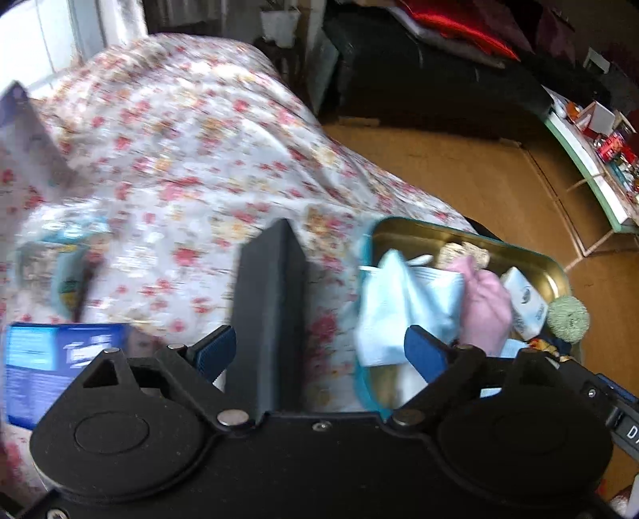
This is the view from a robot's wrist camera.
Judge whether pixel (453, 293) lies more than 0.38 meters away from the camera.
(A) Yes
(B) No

(B)

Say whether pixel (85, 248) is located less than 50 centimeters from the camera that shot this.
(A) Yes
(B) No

(A)

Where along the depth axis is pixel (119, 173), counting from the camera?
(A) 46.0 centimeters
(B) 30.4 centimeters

(B)

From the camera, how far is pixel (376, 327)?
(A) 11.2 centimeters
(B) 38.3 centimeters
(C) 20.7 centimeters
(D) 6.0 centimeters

(C)

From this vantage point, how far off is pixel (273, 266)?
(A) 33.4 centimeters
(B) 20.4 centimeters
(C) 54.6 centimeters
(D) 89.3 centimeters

(B)

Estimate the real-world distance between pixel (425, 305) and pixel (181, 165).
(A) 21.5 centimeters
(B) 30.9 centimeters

(B)

